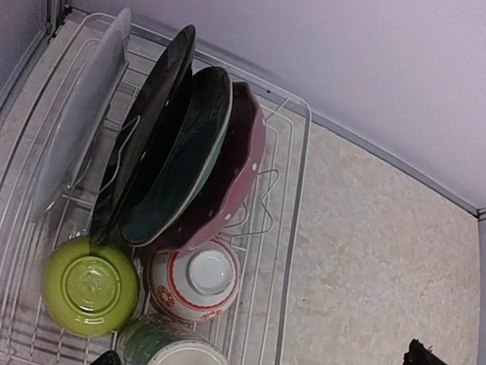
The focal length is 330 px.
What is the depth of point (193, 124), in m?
0.273
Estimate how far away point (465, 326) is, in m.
0.697
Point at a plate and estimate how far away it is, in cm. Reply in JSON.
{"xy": [184, 175], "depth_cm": 25.3}
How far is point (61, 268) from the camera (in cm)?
27.5
